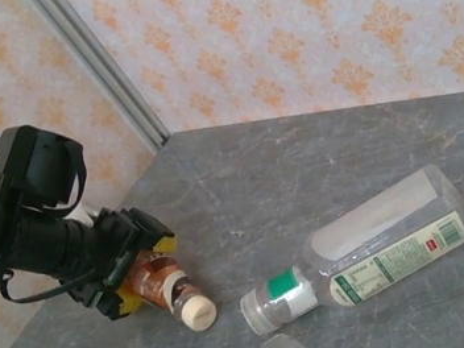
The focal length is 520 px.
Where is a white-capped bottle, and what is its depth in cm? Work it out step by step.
Position in the image: (418, 220)
Edges: (247, 318), (459, 196)
Size in the image = sqrt((459 - 247)**2 + (318 - 196)**2) = 245 px
Real size ~ 20.1 cm
Distance = focal length * real size / size in the image = 520 * 20.1 / 245 = 42.7 cm
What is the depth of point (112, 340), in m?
0.586
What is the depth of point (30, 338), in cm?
68.1
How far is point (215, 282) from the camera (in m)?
0.565
